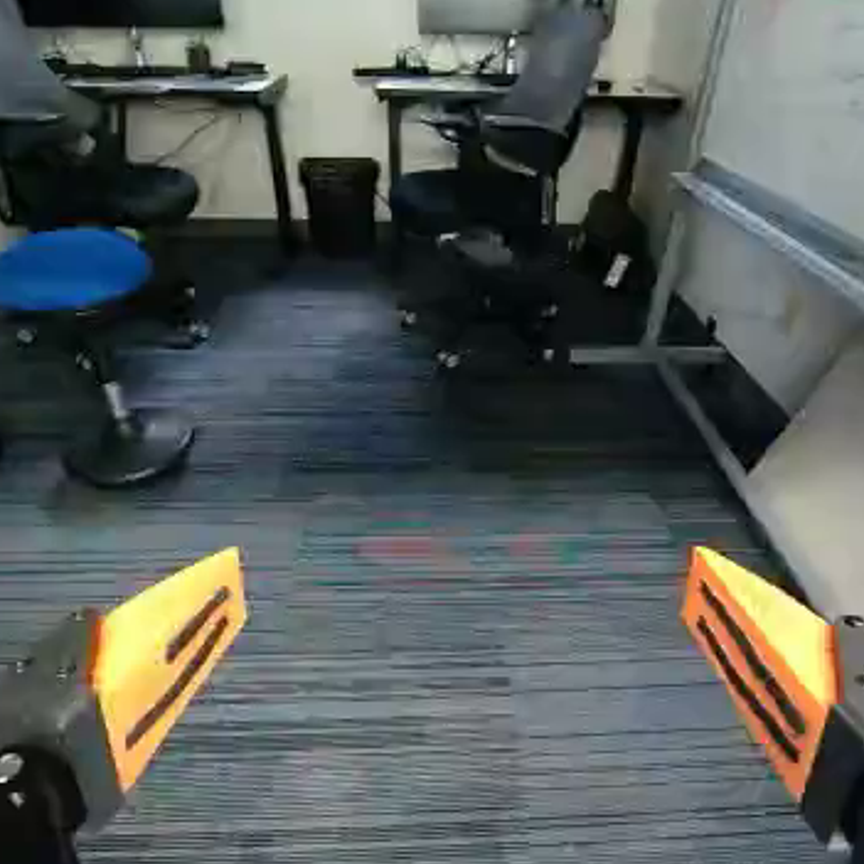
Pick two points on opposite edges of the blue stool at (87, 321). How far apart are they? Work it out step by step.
Actual size ~ 60.1 cm
Edge pixels: (43, 231), (162, 474)
Size in pixels = sqrt((162 - 43)**2 + (474 - 231)**2) = 271 px
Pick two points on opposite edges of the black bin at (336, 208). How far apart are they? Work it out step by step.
Actual size ~ 30.2 cm
Edge pixels: (308, 208), (372, 208)
Size in pixels = 372 - 308 = 64 px
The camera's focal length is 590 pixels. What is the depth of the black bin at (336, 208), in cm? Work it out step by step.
Depth = focal length * actual size / size in pixels = 590 * 30.2 / 64 = 278.4 cm
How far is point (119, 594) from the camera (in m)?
1.230
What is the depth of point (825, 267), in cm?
107.0
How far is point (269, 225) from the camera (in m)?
3.058
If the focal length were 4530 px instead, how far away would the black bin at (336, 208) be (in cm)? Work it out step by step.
Depth = focal length * actual size / size in pixels = 4530 * 30.2 / 64 = 2137.6 cm
